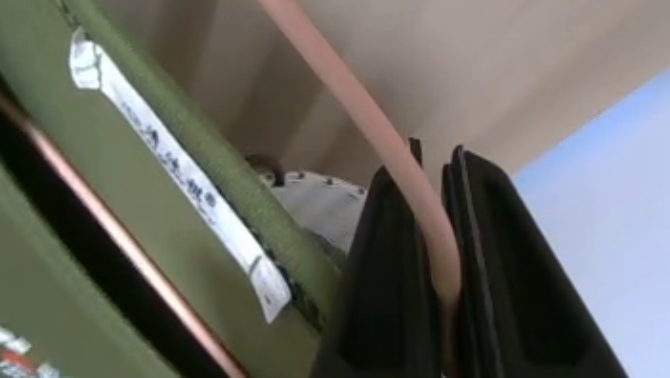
Question: how far is point (644, 367) from point (600, 71) in real life
1. 42 cm 2. 22 cm
Answer: 1

Question: What's the depth to point (470, 111)?
1. 100 cm 2. 192 cm 3. 52 cm 4. 368 cm
Answer: 1

Question: Checking: how far is point (224, 20) from point (646, 325)?
1. 74 cm 2. 118 cm
Answer: 1

Question: How much distance separates the camera from point (644, 367)?
1. 83 cm 2. 58 cm
Answer: 1

Question: Could you figure out which of point (487, 10) and point (224, 20) is farther away?
1. point (224, 20) 2. point (487, 10)
Answer: 1

Question: Can you measure point (470, 111) to point (627, 39)?
1. 14 cm 2. 28 cm
Answer: 2

Question: How far back from the lens is point (646, 325)?
1. 83 cm 2. 136 cm 3. 50 cm
Answer: 1

